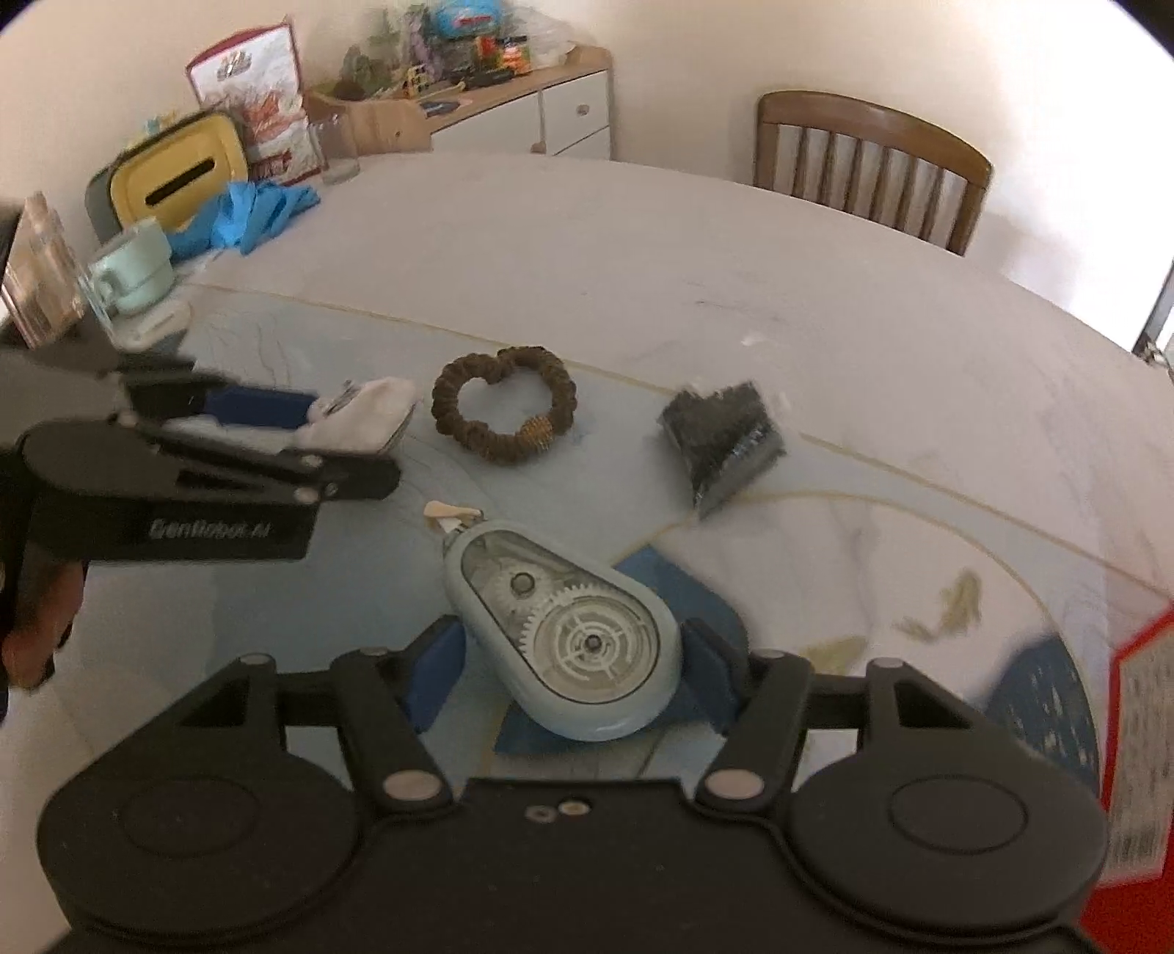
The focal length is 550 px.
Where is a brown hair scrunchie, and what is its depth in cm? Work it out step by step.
Pixel: (536, 435)
Edges: (435, 418), (575, 395)
Size in pixels = sqrt((575 - 435)^2 + (418 - 395)^2) = 142 px
Physical size: about 6.2 cm
Distance = focal length * physical size / size in pixels = 550 * 6.2 / 142 = 24.0 cm
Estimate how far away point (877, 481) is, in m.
0.218
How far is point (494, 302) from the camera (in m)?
0.313
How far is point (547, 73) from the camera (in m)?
0.780
